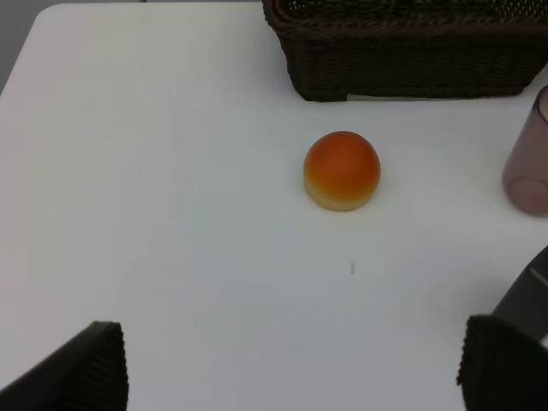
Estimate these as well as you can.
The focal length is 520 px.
Give the fingertip-relative position of the brown basket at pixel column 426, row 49, gripper frame.
[A] 12.9 cm right, 2.5 cm up, 37.6 cm forward
[B] 12.9 cm left, 2.5 cm up, 37.6 cm forward
[C] 12.9 cm right, 2.5 cm down, 37.6 cm forward
[D] 12.9 cm left, 2.5 cm down, 37.6 cm forward
A
Looking at this frame, how far are the fingertips from the cup?
[A] 20.8 cm
[B] 12.1 cm
[C] 35.7 cm
C
